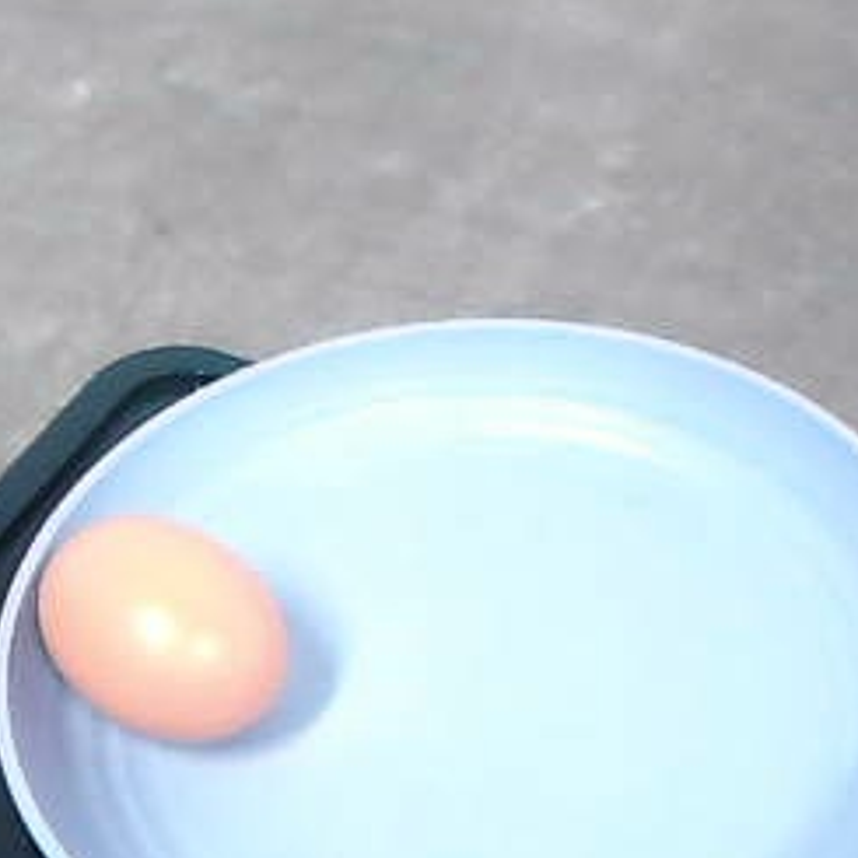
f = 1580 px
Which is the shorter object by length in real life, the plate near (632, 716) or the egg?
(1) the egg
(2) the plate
(1) the egg
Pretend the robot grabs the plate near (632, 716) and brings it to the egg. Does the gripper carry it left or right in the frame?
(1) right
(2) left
(2) left
